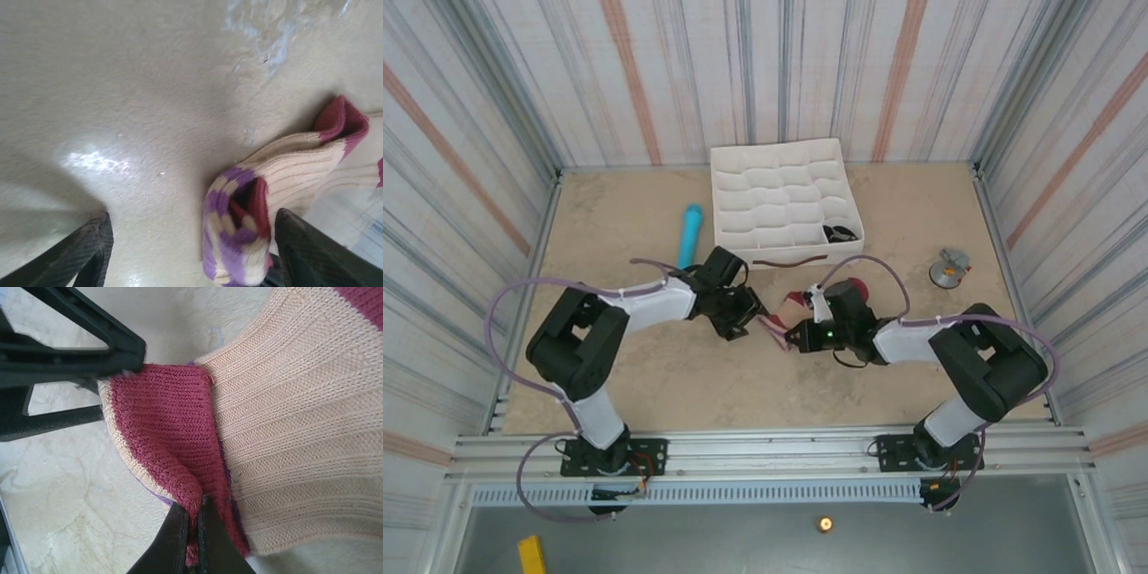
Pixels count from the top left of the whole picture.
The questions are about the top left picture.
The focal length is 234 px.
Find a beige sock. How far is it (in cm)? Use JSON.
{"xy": [293, 173], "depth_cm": 13.6}
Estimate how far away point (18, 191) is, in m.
0.073
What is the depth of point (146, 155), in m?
0.092
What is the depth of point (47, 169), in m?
0.074
